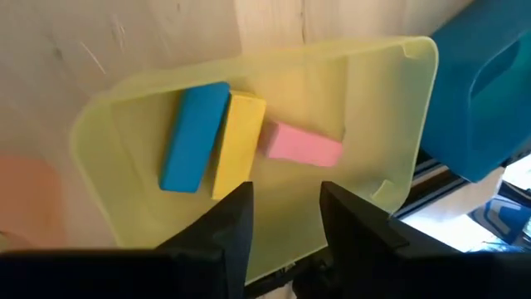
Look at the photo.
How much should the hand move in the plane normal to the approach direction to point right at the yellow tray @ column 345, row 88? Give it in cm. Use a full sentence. The alignment correction needed for the yellow tray @ column 345, row 88 in the gripper's own frame is 5.5 centimeters to the right and 2.5 centimeters up.
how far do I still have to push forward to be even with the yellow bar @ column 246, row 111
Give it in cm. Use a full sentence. In the pointing direction, the distance still to close between the jaws and the yellow bar @ column 246, row 111 is 7.0 centimeters.
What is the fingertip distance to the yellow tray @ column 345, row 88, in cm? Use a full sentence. The gap from the gripper tips to the yellow tray @ column 345, row 88 is around 14.0 centimeters.
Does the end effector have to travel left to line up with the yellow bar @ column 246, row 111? Yes
